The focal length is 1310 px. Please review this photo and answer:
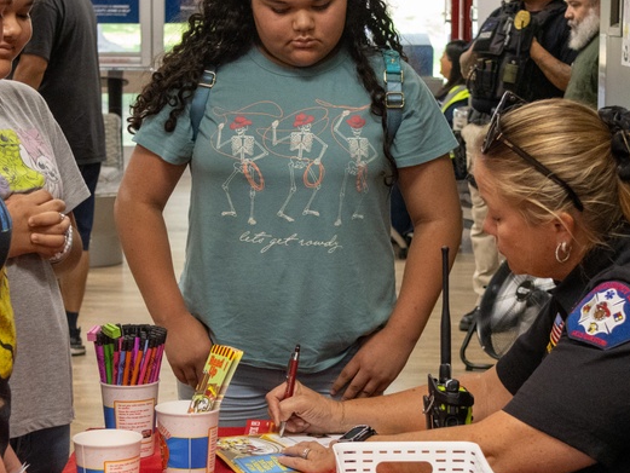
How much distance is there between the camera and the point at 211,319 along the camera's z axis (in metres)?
2.41

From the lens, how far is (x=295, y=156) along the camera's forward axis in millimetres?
2310

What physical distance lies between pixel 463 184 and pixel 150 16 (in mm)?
6035

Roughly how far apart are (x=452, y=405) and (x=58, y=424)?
71cm

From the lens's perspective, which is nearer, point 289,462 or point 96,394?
point 289,462

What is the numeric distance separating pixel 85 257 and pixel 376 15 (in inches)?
138

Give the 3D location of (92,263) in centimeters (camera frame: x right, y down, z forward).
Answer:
(-137, 16, 800)

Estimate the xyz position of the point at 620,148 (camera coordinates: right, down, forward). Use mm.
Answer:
(428, -123, 1852)

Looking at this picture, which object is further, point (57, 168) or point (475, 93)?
point (475, 93)

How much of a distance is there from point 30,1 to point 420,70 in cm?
995

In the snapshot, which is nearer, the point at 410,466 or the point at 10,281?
the point at 410,466

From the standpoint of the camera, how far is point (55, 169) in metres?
2.26

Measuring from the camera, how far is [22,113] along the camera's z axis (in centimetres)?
228

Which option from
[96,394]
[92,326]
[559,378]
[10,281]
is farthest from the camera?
[92,326]

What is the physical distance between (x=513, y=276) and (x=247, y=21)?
2.98 metres

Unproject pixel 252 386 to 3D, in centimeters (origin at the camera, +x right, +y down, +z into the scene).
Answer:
(-12, 28, 240)

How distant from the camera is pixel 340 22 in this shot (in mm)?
2336

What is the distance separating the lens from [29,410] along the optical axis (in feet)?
7.21

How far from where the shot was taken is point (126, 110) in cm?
1544

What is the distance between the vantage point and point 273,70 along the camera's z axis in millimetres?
2371

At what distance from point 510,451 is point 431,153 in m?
0.79

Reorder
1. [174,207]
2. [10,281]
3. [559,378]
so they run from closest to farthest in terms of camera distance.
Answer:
[559,378]
[10,281]
[174,207]

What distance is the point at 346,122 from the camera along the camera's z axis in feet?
7.66
